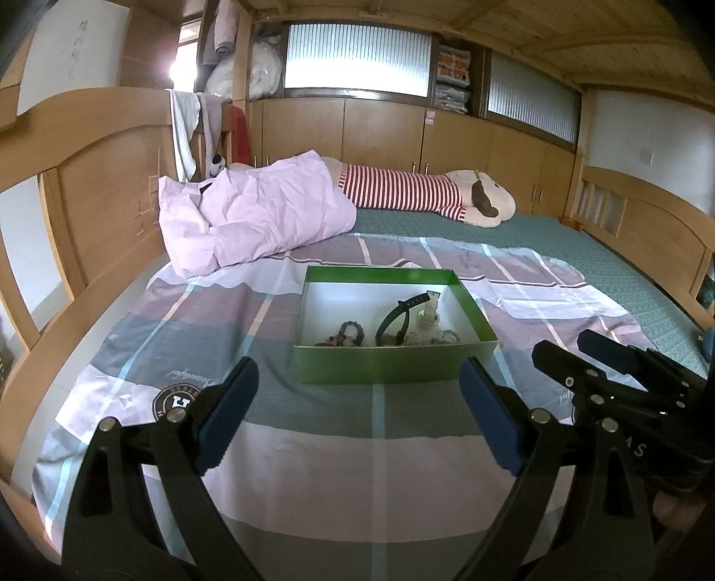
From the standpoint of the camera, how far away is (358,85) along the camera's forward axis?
1090 mm

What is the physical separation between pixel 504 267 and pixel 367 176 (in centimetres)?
64.6

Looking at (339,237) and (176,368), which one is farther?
(339,237)

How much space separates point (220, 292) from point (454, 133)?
1.257 m

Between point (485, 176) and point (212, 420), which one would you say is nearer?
point (212, 420)

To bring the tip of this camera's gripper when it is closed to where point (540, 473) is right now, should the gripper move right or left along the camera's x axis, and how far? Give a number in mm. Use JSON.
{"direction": "right", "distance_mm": 49}

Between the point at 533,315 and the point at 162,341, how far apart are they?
2.402ft

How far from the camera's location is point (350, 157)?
120.8 cm

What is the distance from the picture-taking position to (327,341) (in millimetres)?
426

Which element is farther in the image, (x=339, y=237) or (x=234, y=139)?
(x=234, y=139)

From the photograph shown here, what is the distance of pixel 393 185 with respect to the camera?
1061mm

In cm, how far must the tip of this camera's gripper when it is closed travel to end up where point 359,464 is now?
20.9

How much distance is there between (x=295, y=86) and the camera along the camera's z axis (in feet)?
3.496

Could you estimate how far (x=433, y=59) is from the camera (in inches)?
39.97

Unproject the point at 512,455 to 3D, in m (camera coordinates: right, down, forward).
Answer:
(0.048, 0.053, 0.063)

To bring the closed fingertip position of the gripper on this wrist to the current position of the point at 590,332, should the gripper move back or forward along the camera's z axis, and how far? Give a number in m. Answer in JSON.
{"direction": "forward", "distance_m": 0.022}

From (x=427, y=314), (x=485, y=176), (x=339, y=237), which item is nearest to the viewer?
(x=427, y=314)

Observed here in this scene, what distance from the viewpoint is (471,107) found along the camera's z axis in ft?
4.112

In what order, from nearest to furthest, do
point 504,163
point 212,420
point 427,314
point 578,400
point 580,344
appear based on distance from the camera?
1. point 212,420
2. point 578,400
3. point 580,344
4. point 427,314
5. point 504,163

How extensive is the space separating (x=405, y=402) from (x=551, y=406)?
0.770 feet

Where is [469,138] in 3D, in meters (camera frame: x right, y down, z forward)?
(0.570, -0.736, 1.173)

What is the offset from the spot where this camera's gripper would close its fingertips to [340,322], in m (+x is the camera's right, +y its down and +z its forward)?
(-0.029, 0.031, 0.339)

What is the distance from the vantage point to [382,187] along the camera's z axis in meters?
1.055

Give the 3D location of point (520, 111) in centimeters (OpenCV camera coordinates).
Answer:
(91.8, -97.2, 111.5)

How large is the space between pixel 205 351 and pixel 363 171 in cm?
93.6

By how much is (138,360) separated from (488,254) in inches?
35.38

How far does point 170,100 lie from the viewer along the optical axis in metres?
0.469
